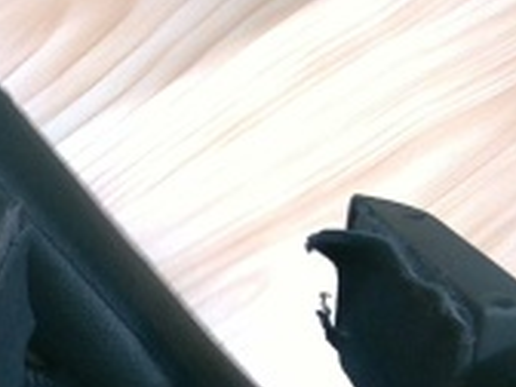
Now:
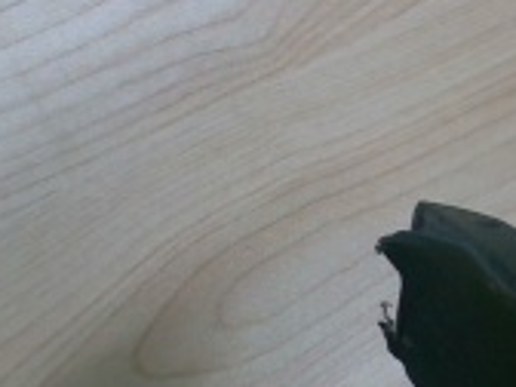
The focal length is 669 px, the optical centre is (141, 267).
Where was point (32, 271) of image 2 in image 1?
out of view
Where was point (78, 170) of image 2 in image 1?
out of view
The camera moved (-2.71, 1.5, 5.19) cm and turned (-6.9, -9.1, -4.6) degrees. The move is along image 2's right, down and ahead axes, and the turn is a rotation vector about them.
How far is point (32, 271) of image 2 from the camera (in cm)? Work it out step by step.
Same point in image 1: out of view, so can't triangulate
Depth by eye ≈ 15.0 cm
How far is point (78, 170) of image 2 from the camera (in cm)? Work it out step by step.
Same point in image 1: out of view, so can't triangulate
Depth by eye ≈ 15.5 cm
